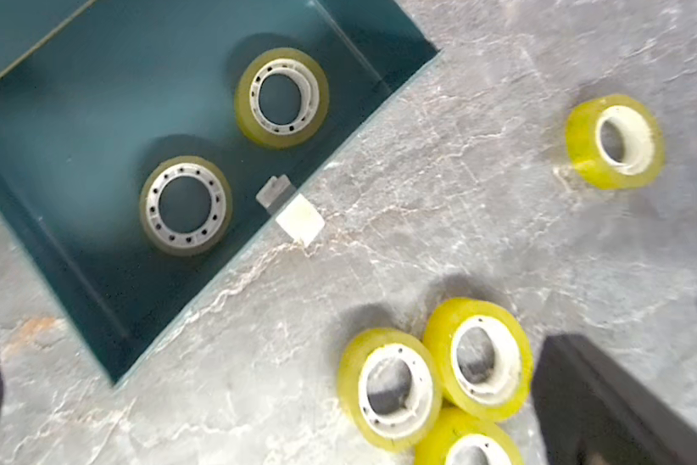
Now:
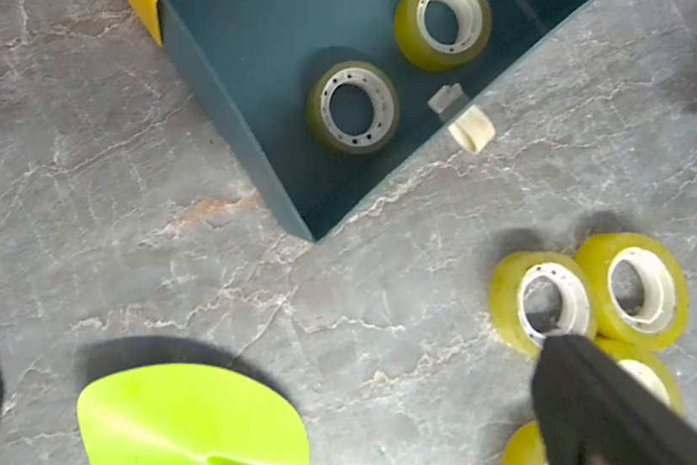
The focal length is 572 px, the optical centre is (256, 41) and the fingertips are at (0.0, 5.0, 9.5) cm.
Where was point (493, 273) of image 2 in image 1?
[340, 356]
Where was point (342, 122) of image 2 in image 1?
[175, 220]
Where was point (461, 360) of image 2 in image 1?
[310, 453]
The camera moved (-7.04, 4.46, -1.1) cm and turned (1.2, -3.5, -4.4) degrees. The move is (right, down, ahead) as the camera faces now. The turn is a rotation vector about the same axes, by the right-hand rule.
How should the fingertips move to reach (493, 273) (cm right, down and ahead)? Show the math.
In image 1: (340, 356)
Lens distortion: small
With the camera's turn undone = (340, 356) rotated by (-1.2, 3.5, 4.4) degrees = (352, 382)
Shift in x = 352 - 493 = -141 px
Pixels from centre = 352 - 256 = 96 px
Depth = (focal length * move right - pixels from centre * move ahead) / shift = (572 * (-7.04) - 96 * (-1.1)) / (-141) = (-4026.88 - (-105.6)) / (-141) = -3921.28 / (-141) = 27.8 cm
Right of the camera ≈ 11.5 cm
Down from the camera ≈ 10.6 cm
From the fingertips = (right, down, depth) - fingertips = (11.5, 10.6, 27.8) - (0.0, 5.0, 9.5) = (11.5, 5.6, 18.3) cm
Would closing now pinch that exact spot? no
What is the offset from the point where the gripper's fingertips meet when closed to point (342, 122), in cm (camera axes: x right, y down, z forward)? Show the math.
In image 1: (175, 220)
Lens distortion: small
With the camera's turn undone = (175, 220) rotated by (-1.2, 3.5, 4.4) degrees = (196, 226)
Shift in x = 196 - 342 = -146 px
Pixels from centre = 196 - 256 = -60 px
Depth = (focal length * move right - pixels from centre * move ahead) / shift = (572 * (-7.04) - (-60) * (-1.1)) / (-146) = (-4026.88 - 66) / (-146) = -4092.88 / (-146) = 28.0 cm
Right of the camera ≈ 4.3 cm
Down from the camera ≈ 3.7 cm
From the fingertips = (right, down, depth) - fingertips = (4.3, 3.7, 28.0) - (0.0, 5.0, 9.5) = (4.3, -1.3, 18.5) cm
Would closing now pinch that exact spot? no
